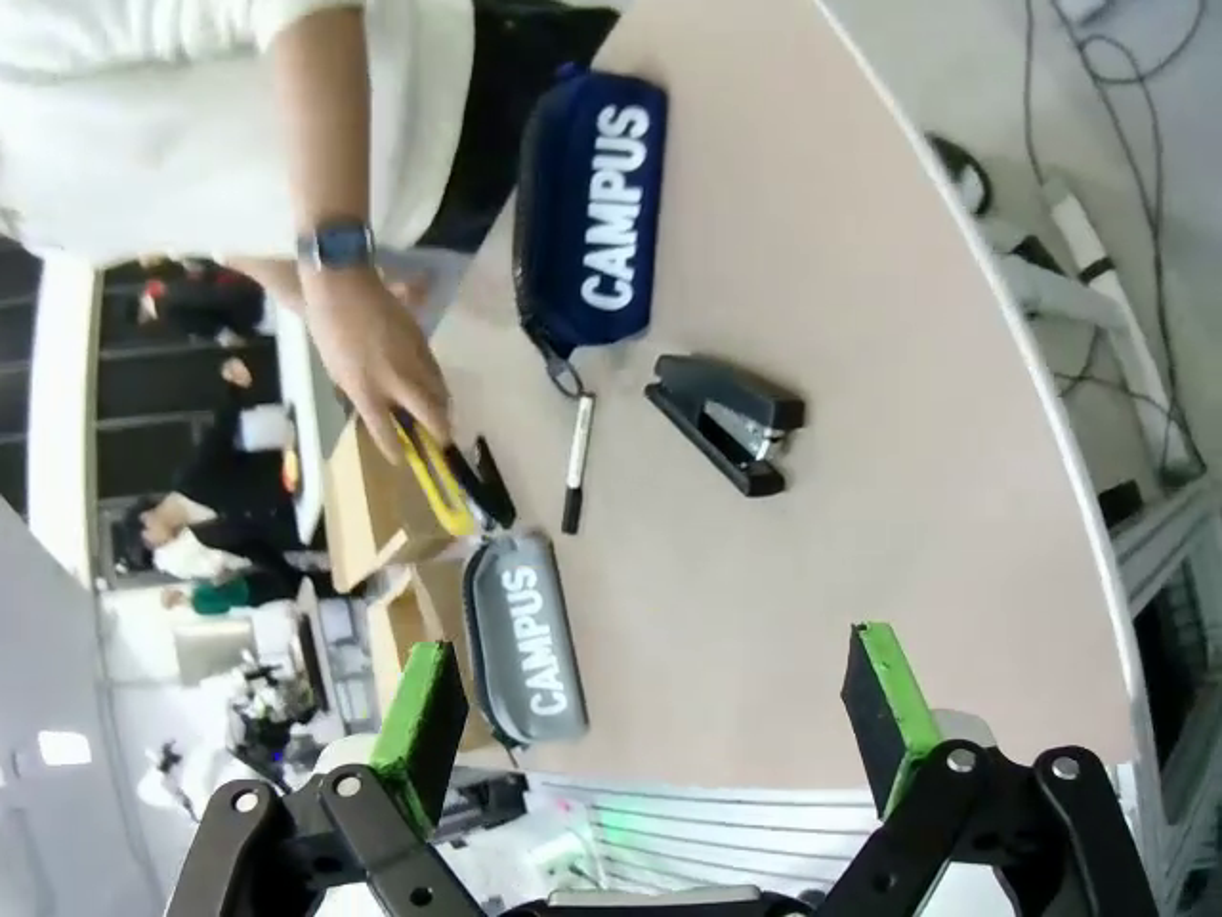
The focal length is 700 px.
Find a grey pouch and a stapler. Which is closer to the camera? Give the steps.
Grey pouch: at (524, 660), depth ≈ 67.7 cm
Stapler: at (739, 419), depth ≈ 42.2 cm
Compare the depths: 42.2 < 67.7
Answer: stapler
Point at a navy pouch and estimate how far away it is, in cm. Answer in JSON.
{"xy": [596, 128], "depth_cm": 45.9}
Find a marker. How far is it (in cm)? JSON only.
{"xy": [569, 520], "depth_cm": 63.9}
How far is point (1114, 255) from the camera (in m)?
0.887
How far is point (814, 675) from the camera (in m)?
0.416
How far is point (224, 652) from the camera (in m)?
5.346
